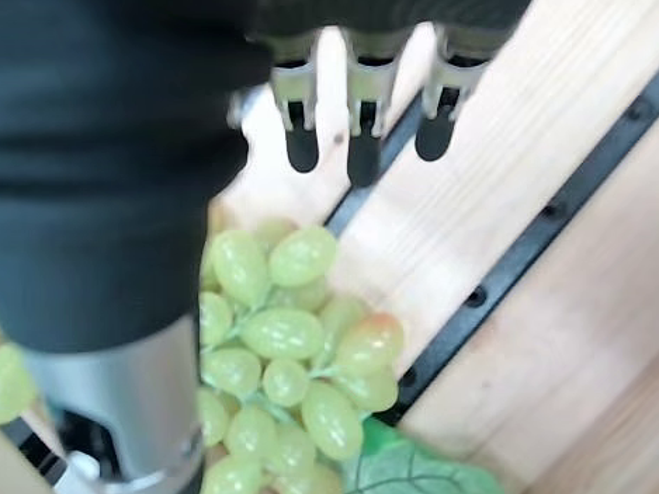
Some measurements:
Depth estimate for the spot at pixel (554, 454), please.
It's about 205 mm away.
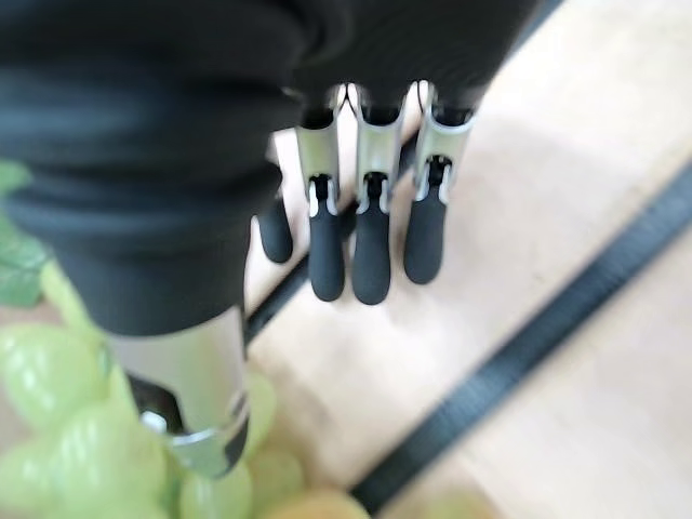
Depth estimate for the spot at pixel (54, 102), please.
It's about 38 mm away.
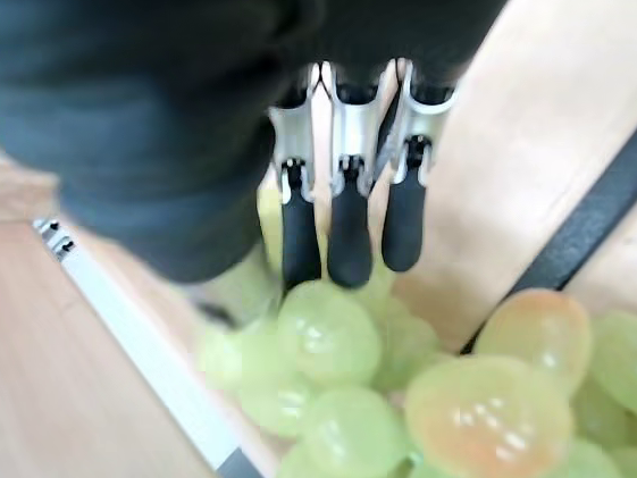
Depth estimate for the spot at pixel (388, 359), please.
It's about 113 mm away.
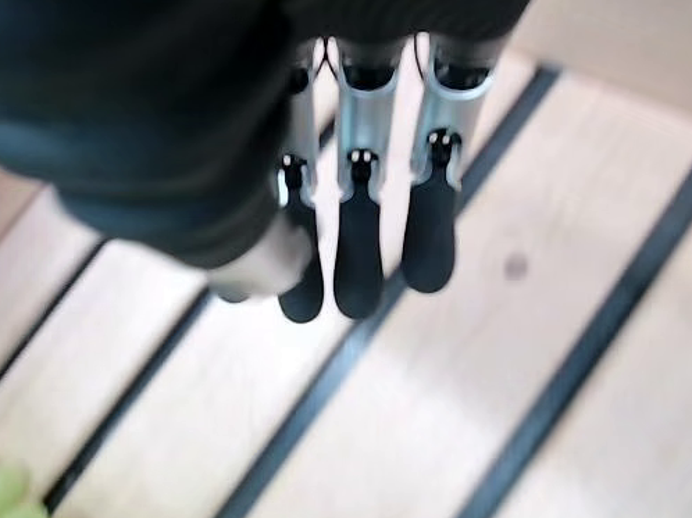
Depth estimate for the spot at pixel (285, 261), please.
It's about 96 mm away.
